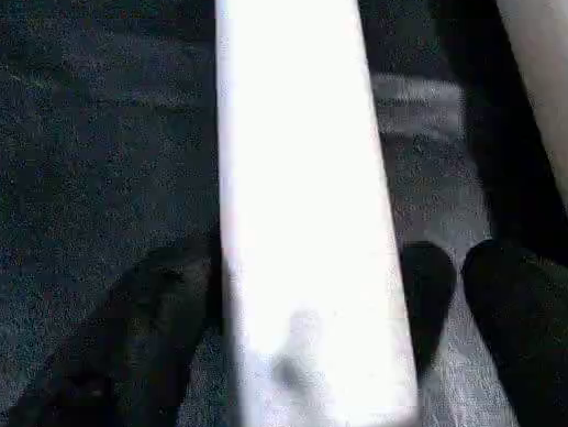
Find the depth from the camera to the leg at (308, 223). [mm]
76

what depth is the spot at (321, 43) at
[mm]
86

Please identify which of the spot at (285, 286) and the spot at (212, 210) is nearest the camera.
spot at (285, 286)

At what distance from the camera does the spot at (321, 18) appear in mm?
87

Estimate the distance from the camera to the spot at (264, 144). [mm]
81

